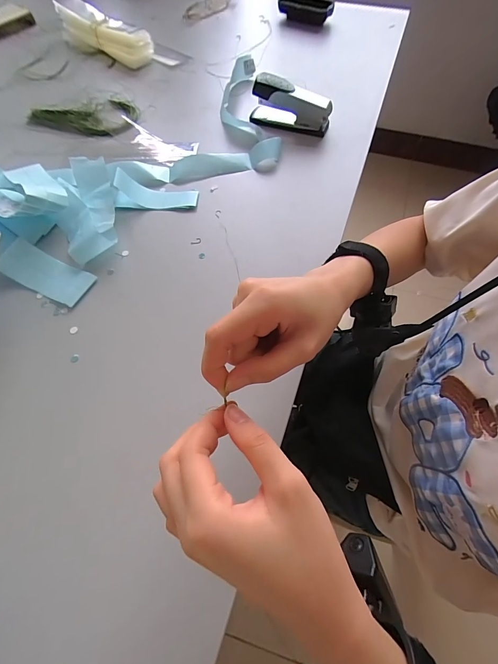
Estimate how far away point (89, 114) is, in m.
0.489
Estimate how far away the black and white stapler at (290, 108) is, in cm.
45.9
